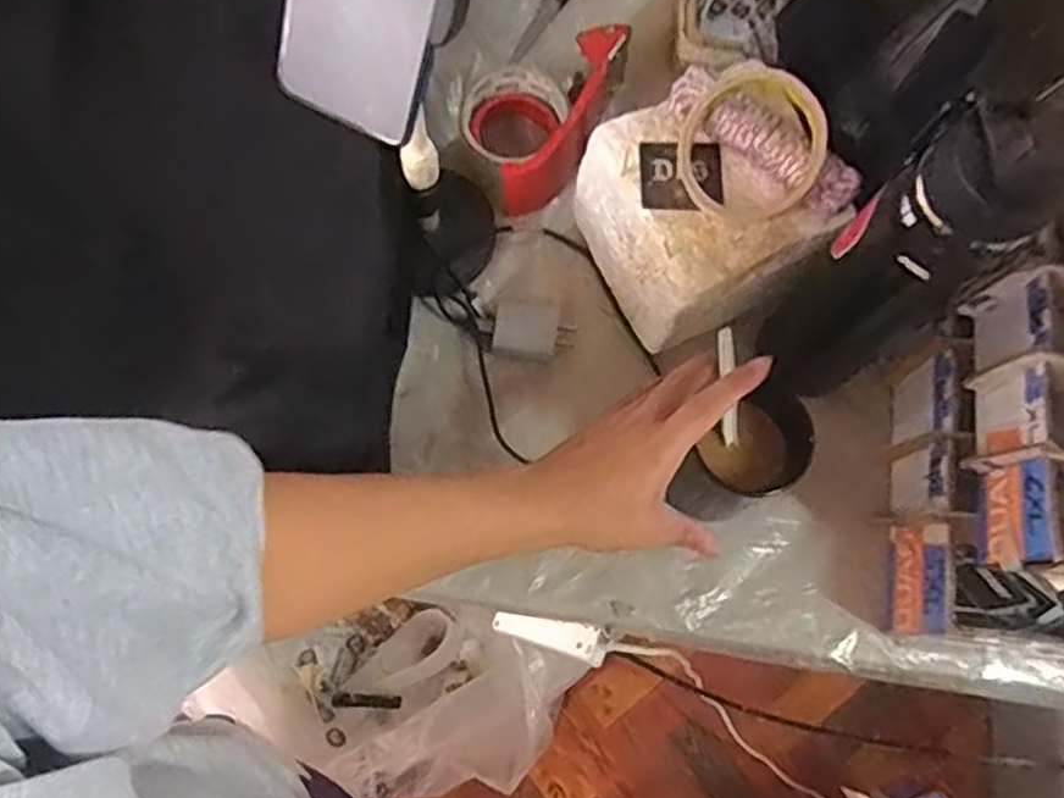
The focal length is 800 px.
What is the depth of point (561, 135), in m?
0.615
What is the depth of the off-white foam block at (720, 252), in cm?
58.8
